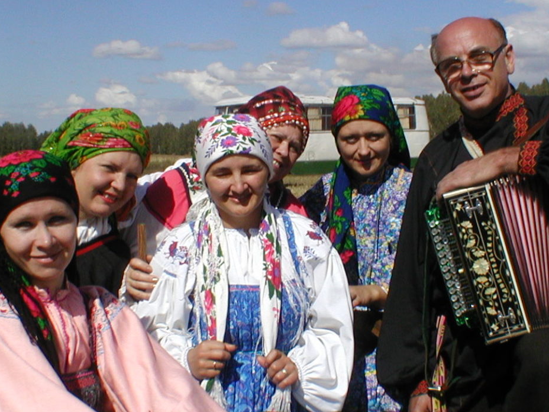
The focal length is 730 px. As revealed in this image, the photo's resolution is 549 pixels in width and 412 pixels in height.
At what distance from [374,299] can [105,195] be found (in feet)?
4.84

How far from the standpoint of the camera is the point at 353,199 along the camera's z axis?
417 centimetres

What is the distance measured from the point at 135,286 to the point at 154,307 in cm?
14

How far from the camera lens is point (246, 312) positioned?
10.4 ft

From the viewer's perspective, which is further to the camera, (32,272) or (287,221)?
(287,221)

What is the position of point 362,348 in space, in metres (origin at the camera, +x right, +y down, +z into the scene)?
(0.48, 0.78, 3.97)

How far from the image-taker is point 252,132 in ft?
10.4

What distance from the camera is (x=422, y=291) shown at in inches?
141

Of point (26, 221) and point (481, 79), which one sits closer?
point (26, 221)

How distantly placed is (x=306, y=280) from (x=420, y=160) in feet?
3.02

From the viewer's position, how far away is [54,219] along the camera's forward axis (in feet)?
8.35

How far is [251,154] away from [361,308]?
1320mm

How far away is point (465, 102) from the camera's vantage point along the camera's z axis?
11.5 feet

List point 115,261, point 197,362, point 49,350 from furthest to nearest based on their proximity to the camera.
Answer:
point 115,261 > point 197,362 > point 49,350

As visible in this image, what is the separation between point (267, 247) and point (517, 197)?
3.65 feet

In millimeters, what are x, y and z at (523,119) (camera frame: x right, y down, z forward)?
(1166, -406, 3433)

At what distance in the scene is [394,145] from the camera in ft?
13.7

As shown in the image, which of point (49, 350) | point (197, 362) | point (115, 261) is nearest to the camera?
point (49, 350)

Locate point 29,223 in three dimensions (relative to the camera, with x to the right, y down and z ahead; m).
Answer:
(-0.84, 0.06, 2.50)

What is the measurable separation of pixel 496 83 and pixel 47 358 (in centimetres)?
233

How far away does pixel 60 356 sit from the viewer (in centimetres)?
254

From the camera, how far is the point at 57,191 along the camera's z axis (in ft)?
8.29

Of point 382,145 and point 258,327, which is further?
point 382,145
